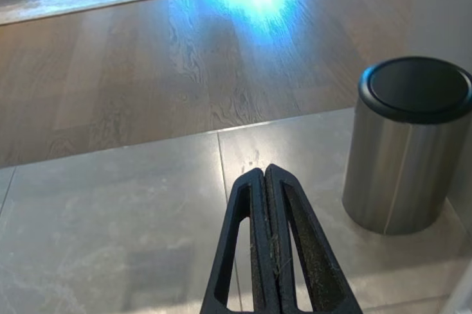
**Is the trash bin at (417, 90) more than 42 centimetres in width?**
no

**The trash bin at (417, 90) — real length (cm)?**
35.4 centimetres

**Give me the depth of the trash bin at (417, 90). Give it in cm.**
71.7 centimetres

